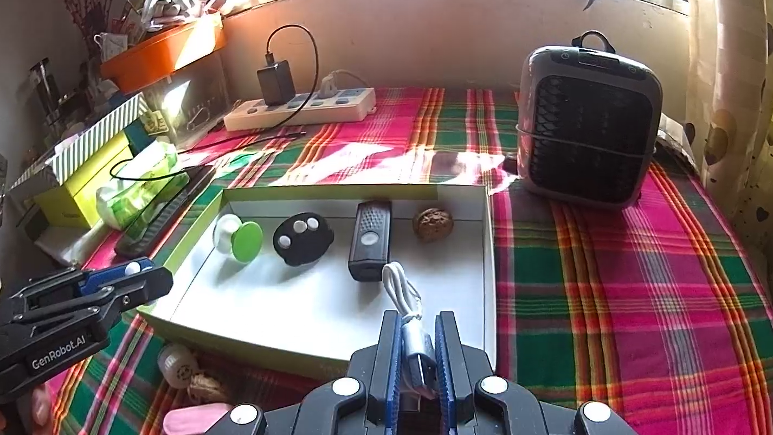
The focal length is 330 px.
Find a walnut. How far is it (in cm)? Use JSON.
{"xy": [433, 224], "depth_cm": 23.8}
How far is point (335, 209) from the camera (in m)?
0.277
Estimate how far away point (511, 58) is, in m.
0.471
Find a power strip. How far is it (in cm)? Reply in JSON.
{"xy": [352, 104], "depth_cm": 42.5}
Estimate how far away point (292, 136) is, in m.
0.427
